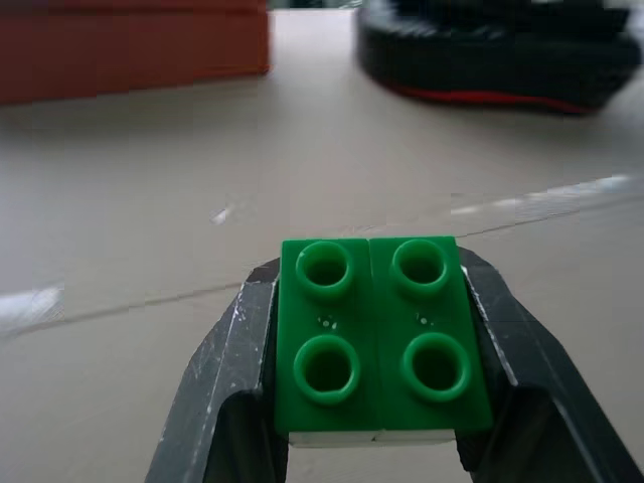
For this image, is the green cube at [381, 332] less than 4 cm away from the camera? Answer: No.
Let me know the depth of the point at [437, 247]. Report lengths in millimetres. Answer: 72 mm.
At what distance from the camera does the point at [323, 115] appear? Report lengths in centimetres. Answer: 32.6 cm.
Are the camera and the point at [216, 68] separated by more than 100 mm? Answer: Yes.
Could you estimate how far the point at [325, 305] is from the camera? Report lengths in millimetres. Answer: 69 mm.
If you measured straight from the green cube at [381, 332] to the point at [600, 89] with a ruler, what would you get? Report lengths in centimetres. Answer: 35.7 cm.
